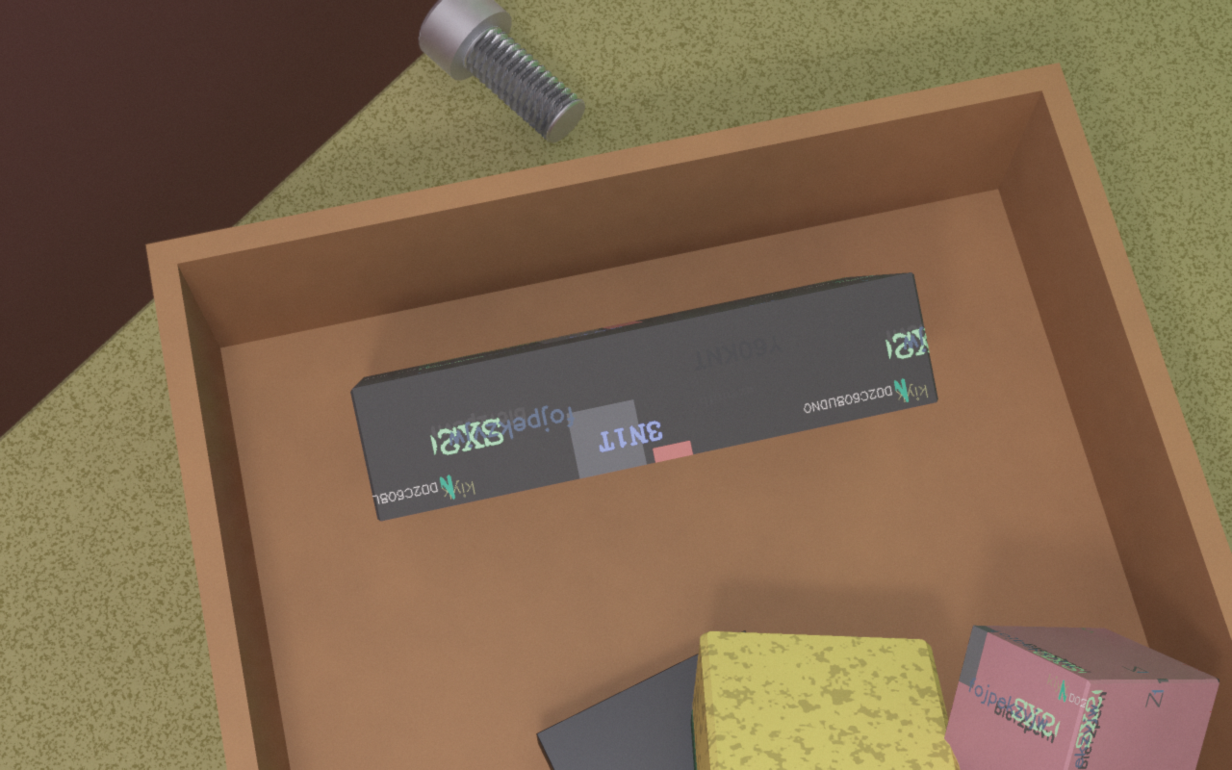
lens-to-bolt at (499, 64) distance ... 27 in
the box at (642, 392) camera range ... 22 in
distance camera to the spot at pixel (875, 691) ... 22 in
